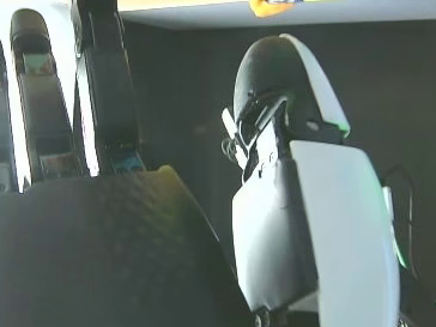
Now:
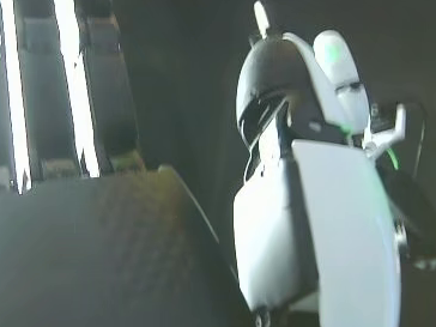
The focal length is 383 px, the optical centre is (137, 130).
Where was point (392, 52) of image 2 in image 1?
[372, 104]
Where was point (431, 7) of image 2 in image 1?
[404, 58]
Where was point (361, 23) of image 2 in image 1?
[336, 79]
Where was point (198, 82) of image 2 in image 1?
[182, 151]
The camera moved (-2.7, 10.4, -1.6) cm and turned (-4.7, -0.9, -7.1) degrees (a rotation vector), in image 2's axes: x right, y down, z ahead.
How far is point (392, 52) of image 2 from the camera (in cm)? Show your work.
In image 1: (372, 104)
Lens distortion: too large to triangulate
Depth by eye: about 73.9 cm
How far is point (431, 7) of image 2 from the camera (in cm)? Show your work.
In image 1: (404, 58)
Lens distortion: too large to triangulate
Depth by eye: about 69.0 cm
